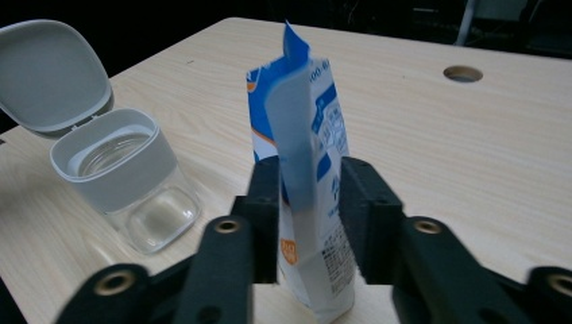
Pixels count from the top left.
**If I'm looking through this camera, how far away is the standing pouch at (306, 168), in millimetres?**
approximately 99 mm

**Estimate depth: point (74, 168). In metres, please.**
approximately 0.229 m

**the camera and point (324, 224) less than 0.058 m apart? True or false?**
false

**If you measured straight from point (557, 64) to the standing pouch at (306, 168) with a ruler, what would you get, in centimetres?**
approximately 49.2 cm

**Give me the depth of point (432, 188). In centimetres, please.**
approximately 27.6 cm

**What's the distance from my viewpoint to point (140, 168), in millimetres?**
approximately 211 mm

